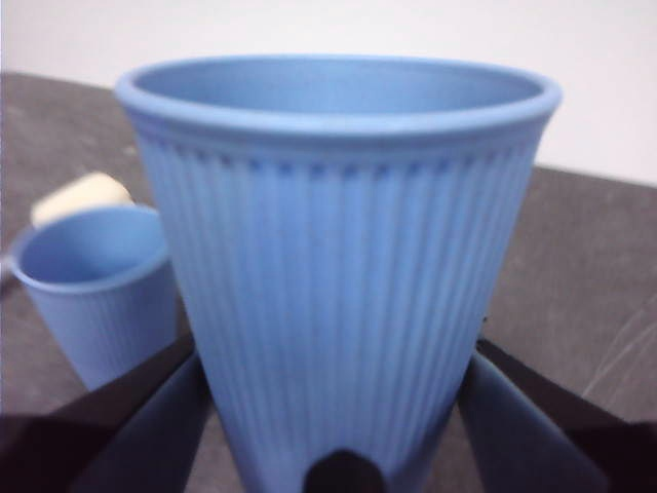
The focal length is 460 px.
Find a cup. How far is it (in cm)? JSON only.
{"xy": [339, 267], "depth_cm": 6.4}
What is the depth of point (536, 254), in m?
0.47
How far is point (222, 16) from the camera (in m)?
0.66
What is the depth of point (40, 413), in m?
0.29
